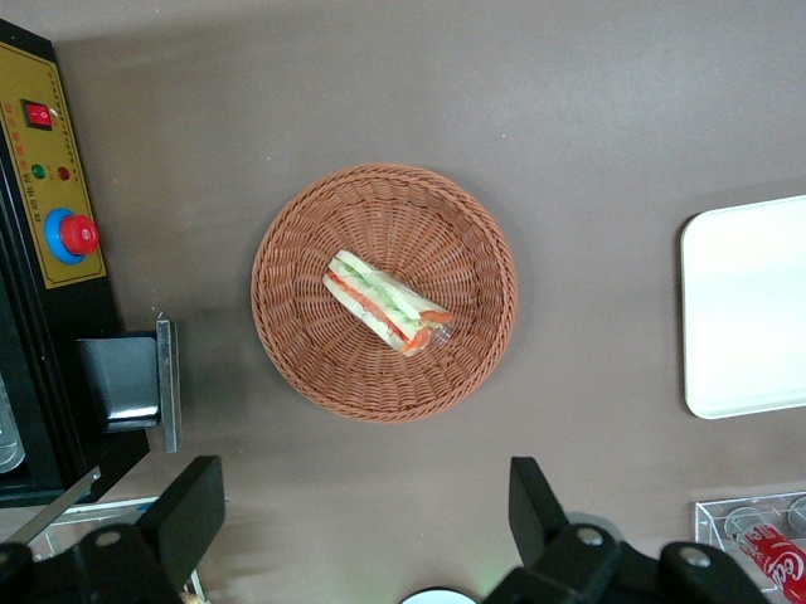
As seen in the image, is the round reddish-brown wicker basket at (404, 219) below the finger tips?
no
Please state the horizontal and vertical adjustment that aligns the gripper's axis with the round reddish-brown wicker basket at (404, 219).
right: 0.5 in and up: 3.4 in
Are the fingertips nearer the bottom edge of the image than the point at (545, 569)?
no
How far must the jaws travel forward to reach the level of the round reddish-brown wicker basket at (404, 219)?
16.2 in
